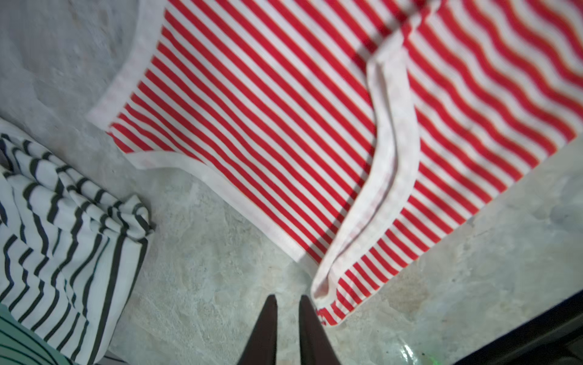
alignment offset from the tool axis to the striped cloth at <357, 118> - 4.3 cm right, 6.5 cm up
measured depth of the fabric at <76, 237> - 18.0 cm
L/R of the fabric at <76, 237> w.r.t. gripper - left
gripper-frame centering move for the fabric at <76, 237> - 18.8 cm left, 3.3 cm down
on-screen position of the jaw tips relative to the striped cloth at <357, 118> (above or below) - below
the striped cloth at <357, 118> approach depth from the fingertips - 6.9 cm
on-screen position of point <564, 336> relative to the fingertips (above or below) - below
